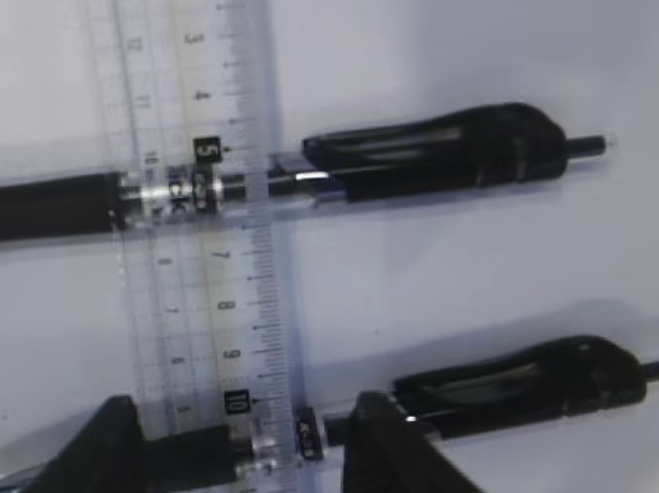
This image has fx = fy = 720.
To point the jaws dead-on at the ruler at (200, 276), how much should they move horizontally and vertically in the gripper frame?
I'd say 7 mm to the left and 13 mm up.
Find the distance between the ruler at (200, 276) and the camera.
Somewhere near 140 mm.
